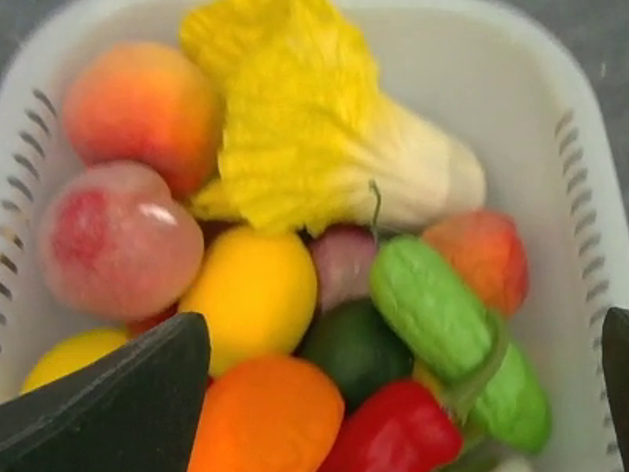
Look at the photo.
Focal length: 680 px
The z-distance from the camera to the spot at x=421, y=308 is 32 cm.
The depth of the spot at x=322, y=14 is 34 cm.
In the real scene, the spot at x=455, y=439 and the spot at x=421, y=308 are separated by 6 cm, point to point.
